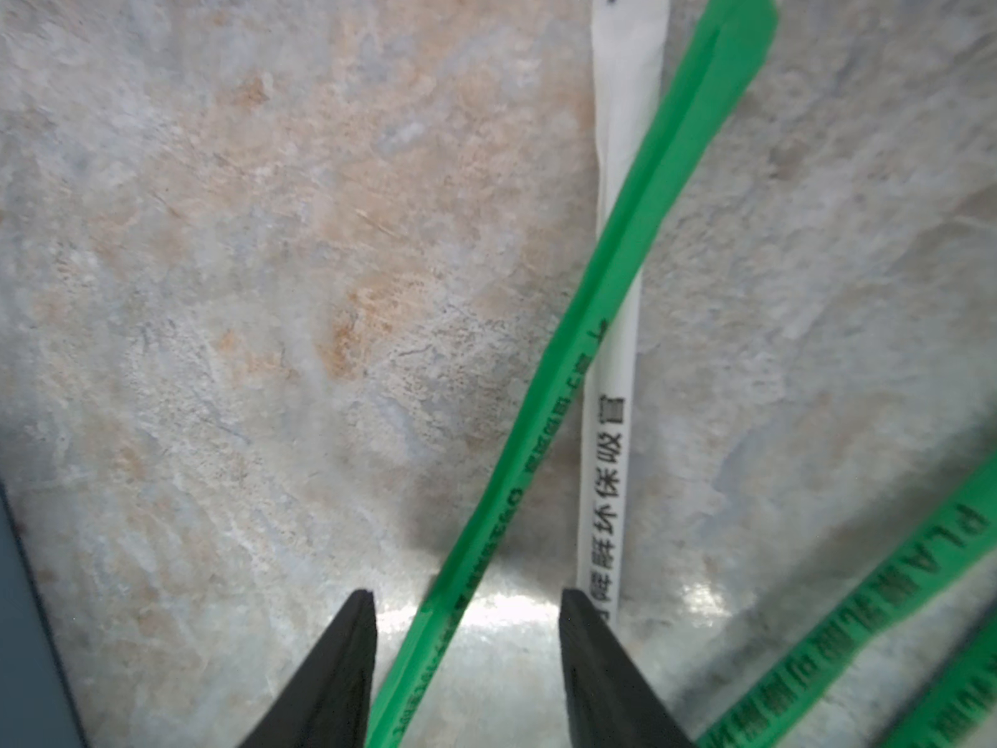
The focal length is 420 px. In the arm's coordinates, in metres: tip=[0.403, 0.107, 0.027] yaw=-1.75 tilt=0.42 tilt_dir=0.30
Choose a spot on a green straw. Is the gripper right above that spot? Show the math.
Green straw: at (736, 27)
Spot straight below the gripper: (488, 581)
Offset right in the picture: about 0.046 m
Offset up in the picture: about 0.110 m
Picture right, in the arm's axes = (cos(yaw), sin(yaw)) = (cos(-1.75), sin(-1.75)) = (-0.178, -0.984)
Picture up, in the arm's axes = (-sin(yaw), cos(yaw)) = (0.984, -0.178)
Move = offset right * picture right + offset up * picture up = 0.046 * (-0.178, -0.984) + 0.110 * (0.984, -0.178) = (0.100, -0.065) m
Target = tip + move = (0.403, 0.107) + (0.100, -0.065) = (0.503, 0.042) m
Distance to move = sqrt(0.100^2 + (-0.065)^2) = 0.119 m
Lined up (within 0.02 m)? 0.119 >= 0.02, so no
